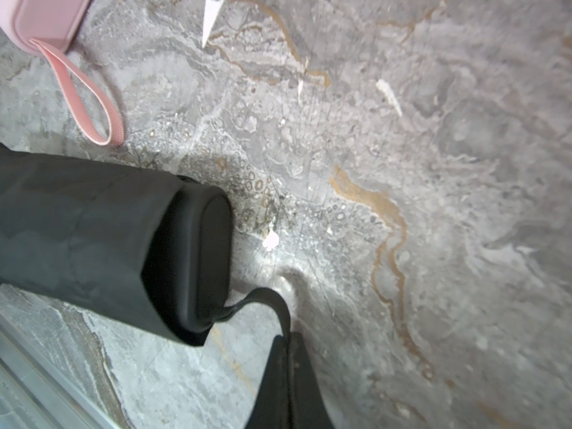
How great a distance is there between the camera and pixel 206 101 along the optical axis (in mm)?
110

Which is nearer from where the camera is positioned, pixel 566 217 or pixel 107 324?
pixel 566 217

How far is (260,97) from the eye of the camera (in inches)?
3.93

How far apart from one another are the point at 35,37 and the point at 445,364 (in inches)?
9.32

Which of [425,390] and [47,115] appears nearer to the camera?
[425,390]

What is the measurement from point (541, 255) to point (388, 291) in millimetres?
44

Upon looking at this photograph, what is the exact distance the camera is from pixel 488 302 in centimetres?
7.5

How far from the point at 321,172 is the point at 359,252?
0.032m

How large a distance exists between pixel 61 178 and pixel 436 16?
6.12 inches

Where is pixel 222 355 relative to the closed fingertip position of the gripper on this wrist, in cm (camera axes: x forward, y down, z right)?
(2.1, 1.4, -3.3)

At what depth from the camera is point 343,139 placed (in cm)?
8.8

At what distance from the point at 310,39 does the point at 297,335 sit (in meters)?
0.104

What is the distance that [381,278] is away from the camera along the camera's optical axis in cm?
8.6

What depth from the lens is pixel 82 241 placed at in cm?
9.0

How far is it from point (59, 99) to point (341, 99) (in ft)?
0.587

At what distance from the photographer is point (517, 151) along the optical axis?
69 mm

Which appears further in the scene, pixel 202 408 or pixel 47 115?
pixel 47 115

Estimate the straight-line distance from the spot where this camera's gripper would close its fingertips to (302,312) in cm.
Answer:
1.3

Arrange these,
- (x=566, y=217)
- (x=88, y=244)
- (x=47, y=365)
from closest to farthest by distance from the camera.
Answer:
(x=566, y=217)
(x=88, y=244)
(x=47, y=365)

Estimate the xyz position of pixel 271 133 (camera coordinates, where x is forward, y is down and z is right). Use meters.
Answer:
(0.099, -0.031, -0.006)

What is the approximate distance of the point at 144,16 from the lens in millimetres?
121

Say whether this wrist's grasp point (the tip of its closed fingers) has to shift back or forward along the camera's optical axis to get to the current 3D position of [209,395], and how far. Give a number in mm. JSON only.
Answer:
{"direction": "forward", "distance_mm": 26}

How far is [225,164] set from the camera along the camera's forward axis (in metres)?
0.109

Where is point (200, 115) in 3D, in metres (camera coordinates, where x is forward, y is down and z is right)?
(0.112, -0.043, -0.040)

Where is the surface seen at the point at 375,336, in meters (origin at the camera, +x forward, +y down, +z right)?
(0.089, 0.042, 0.033)

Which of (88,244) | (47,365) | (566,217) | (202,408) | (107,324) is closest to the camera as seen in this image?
(566,217)

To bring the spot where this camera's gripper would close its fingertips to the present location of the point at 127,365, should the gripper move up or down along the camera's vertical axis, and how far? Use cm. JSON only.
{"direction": "down", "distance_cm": 3.4}
